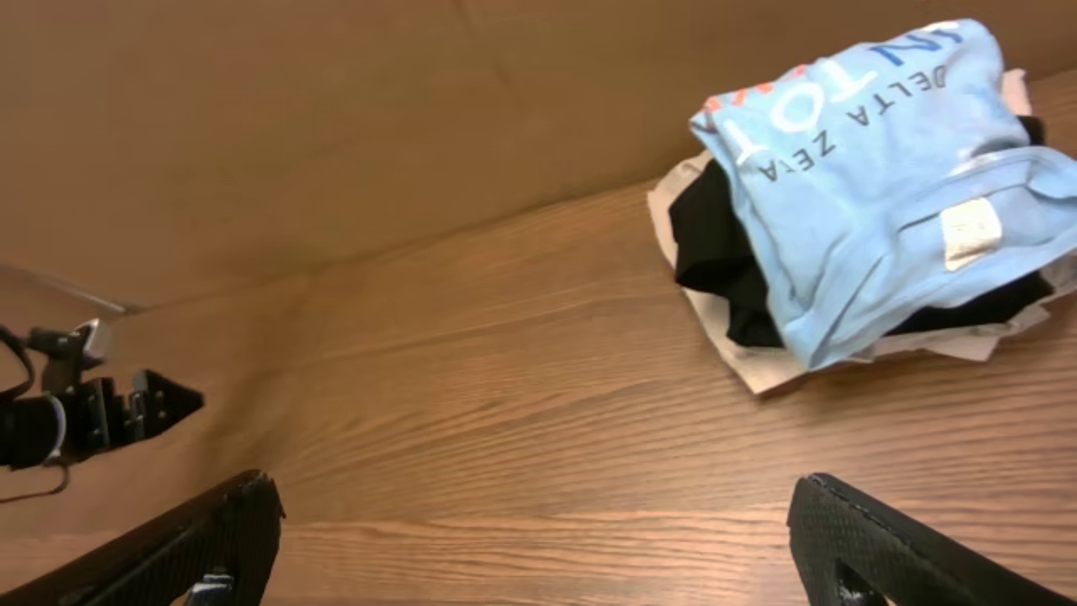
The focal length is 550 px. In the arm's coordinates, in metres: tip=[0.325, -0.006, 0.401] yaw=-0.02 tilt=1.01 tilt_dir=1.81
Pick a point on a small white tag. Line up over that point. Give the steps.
Small white tag: at (970, 219)
Spot straight below the gripper: (728, 596)
Gap right in the picture ≈ 0.181 m
Gap up in the picture ≈ 0.188 m
Picture right, in the arm's axes = (cos(yaw), sin(yaw)) = (cos(-0.02), sin(-0.02)) = (1.000, -0.020)
Picture up, in the arm's axes = (-sin(yaw), cos(yaw)) = (0.020, 1.000)
Move = gap right × picture right + gap up × picture up = 0.181 × (1.000, -0.020) + 0.188 × (0.020, 1.000) = (0.185, 0.184) m
New position = tip + move = (0.325, -0.006) + (0.185, 0.184) = (0.510, 0.178) m
Distance to move = √(0.185² + 0.184²) = 0.261 m
Lined up already (within 0.02 m)? 0.261 ≥ 0.02, so no
